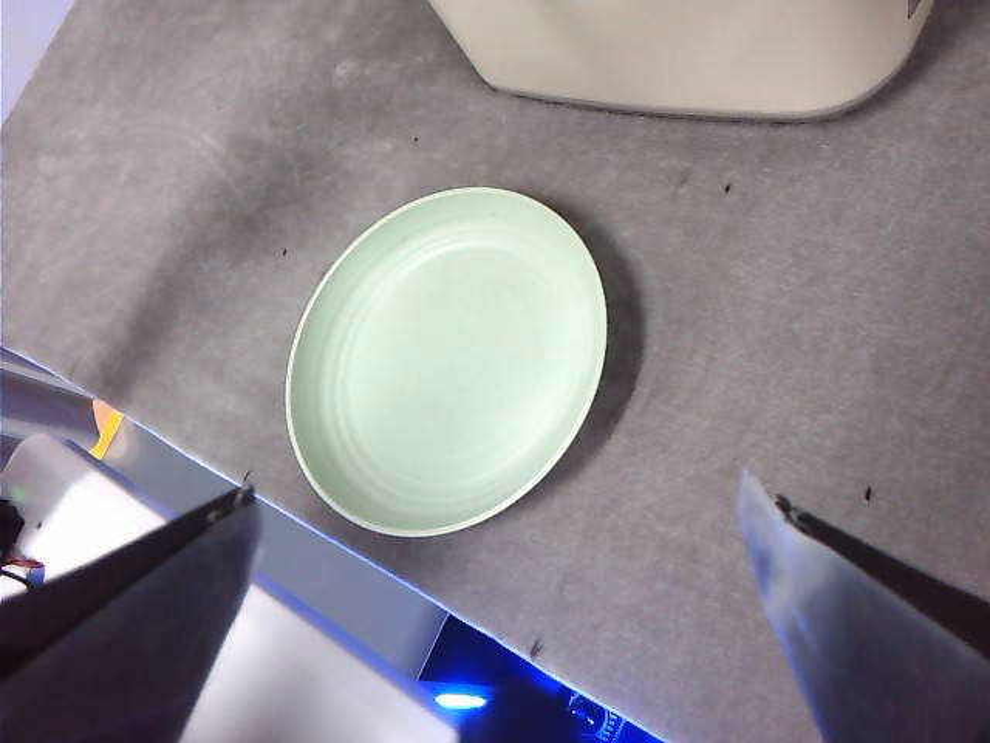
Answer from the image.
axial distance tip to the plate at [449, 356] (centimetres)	25.9
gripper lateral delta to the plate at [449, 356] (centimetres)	left 3.2
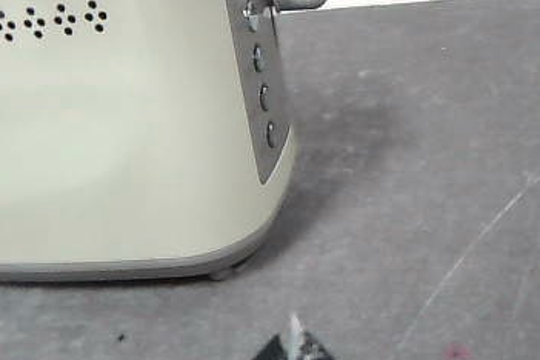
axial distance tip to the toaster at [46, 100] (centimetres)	18.9
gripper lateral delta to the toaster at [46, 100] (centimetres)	left 10.8
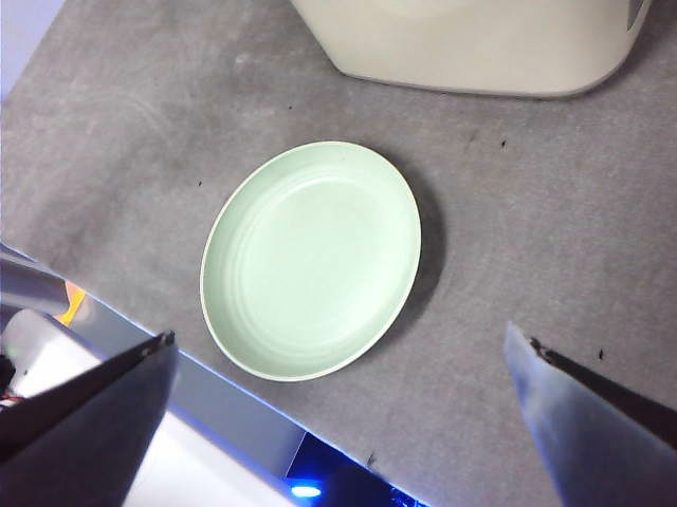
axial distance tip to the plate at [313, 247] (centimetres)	25.8
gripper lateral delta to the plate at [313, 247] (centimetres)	left 2.7
